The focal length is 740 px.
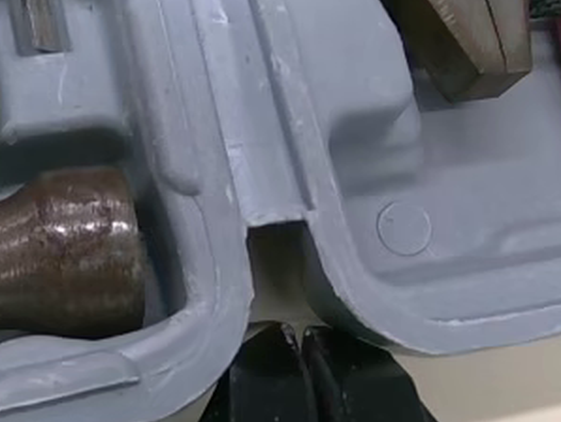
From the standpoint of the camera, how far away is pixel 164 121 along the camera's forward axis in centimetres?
8.5

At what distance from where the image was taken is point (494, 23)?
10.2 cm

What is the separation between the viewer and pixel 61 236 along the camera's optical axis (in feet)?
0.26

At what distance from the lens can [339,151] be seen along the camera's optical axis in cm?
9.9

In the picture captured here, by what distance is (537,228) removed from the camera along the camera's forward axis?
0.11m

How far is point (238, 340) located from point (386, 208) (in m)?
0.04

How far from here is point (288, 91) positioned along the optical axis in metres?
0.09

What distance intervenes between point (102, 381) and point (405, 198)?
5.5cm

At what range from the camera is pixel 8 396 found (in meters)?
0.07

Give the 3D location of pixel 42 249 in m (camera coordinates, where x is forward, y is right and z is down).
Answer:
(0.079, -0.026, 0.004)

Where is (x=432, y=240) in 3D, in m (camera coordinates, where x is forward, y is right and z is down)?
(0.107, 0.022, 0.004)

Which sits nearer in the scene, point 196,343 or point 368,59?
point 196,343

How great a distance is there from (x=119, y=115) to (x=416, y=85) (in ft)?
0.15

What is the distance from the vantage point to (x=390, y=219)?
0.350 feet

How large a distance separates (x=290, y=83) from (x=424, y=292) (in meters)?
0.03

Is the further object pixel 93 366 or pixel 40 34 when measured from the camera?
pixel 40 34

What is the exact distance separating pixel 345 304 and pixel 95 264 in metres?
0.03

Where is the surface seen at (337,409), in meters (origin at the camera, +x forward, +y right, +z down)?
(0.078, 0.006, 0.021)

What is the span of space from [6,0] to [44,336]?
42 mm

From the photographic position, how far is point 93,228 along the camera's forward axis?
80mm
